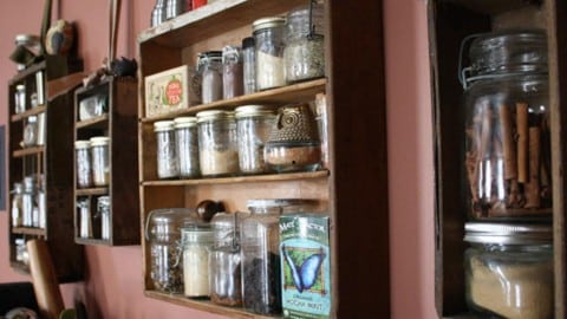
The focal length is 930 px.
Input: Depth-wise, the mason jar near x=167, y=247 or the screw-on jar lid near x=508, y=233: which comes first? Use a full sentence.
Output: Between the mason jar near x=167, y=247 and the screw-on jar lid near x=508, y=233, the one closer to the camera is the screw-on jar lid.
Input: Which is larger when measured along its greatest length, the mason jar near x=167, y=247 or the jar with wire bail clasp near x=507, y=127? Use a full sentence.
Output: Comparing the real dimensions of the mason jar near x=167, y=247 and the jar with wire bail clasp near x=507, y=127, the bigger is the jar with wire bail clasp.
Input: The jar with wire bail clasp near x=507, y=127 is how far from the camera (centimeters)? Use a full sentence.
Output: The jar with wire bail clasp near x=507, y=127 is at a depth of 102.3 cm.
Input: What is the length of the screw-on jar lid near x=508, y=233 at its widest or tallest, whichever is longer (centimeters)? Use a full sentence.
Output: The object referred to as the screw-on jar lid near x=508, y=233 is roughly 9.6 cm long.
